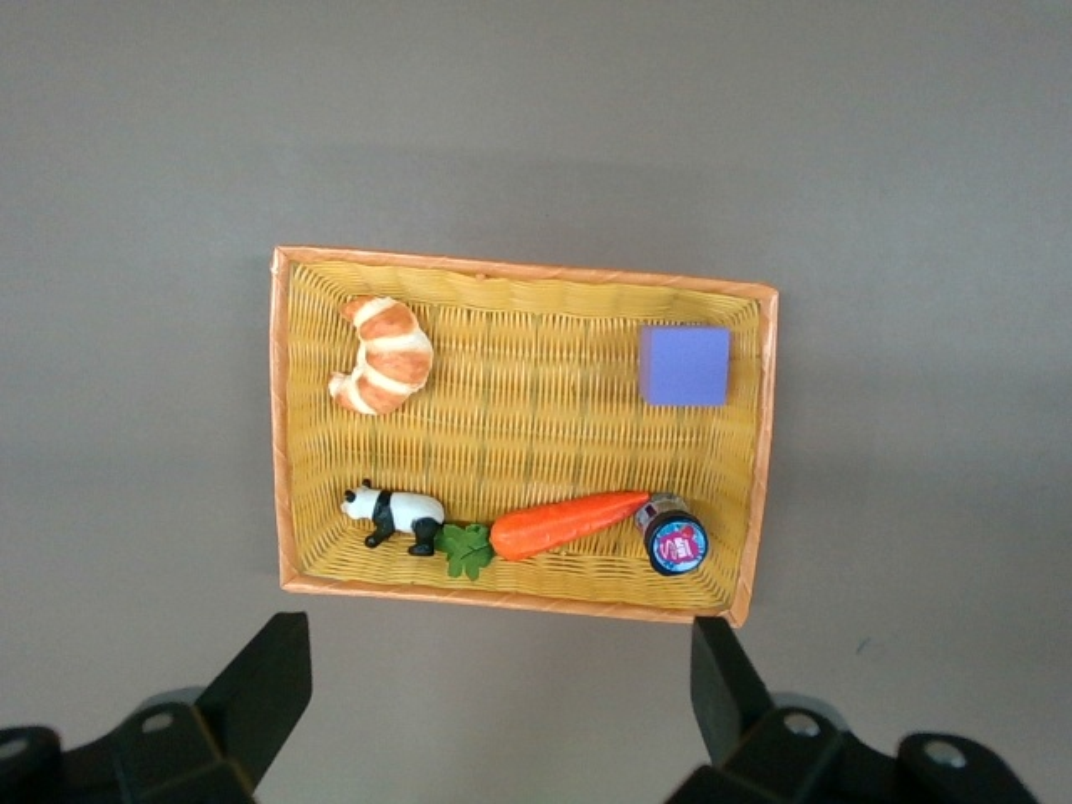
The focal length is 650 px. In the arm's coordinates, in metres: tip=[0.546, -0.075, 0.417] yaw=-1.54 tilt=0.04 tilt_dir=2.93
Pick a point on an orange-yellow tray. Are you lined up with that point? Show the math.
Orange-yellow tray: pixel (520, 595)
Going straight down, the gripper lands at: (534, 420)
Offset right in the picture ≈ -0.014 m
Offset up in the picture ≈ -0.141 m
Picture right, in the arm's axes = (cos(yaw), sin(yaw)) = (cos(-1.54), sin(-1.54)) = (0.031, -1.000)
Picture up, in the arm's axes = (-sin(yaw), cos(yaw)) = (1.000, 0.031)
Move = offset right · picture right + offset up · picture up = -0.014 · (0.031, -1.000) + (-0.141) · (1.000, 0.031) = (-0.141, 0.010) m
Target = tip + move = (0.546, -0.075) + (-0.141, 0.010) = (0.405, -0.065) m
Distance to move = √((-0.141)² + 0.010²) = 0.141 m
Lined up (within 0.02 m)? 0.141 ≥ 0.02, so no
